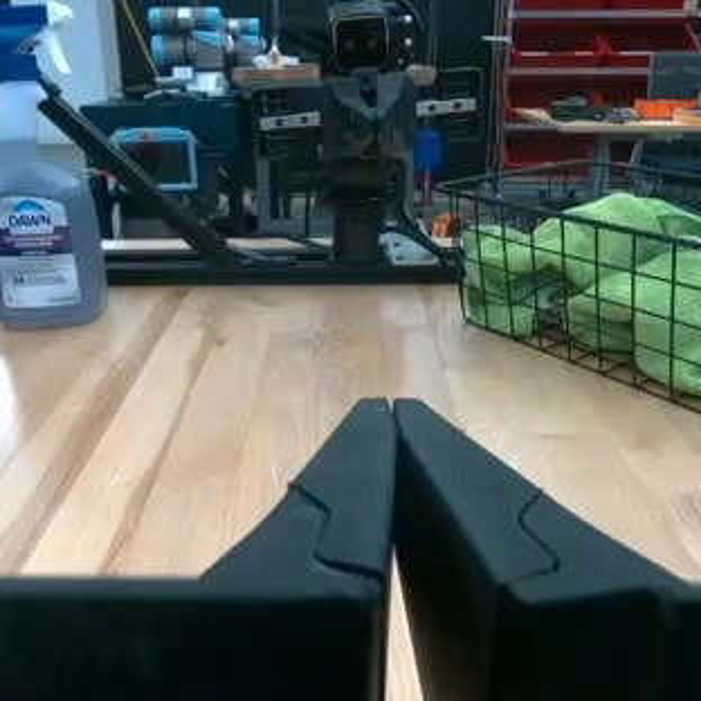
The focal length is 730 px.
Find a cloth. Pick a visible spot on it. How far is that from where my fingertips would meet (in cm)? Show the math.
Where the fingertips would meet: at (398, 423), depth: about 10.9 cm
Cloth: at (641, 293), depth: about 52.2 cm
Ahead = object depth - fingertip depth = 52.2 - 10.9 = 41.3 cm
Right of the fingertips: about 21.4 cm
Down from the fingertips: about -2.3 cm
Straight-line distance = sqrt(ahead^2 + right^2 + down^2) = sqrt(41.3^2 + 21.4^2 + (-2.3)^2) = 46.6 cm
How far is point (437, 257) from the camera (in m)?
0.76
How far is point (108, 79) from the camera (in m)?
3.64
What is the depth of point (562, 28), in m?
3.62
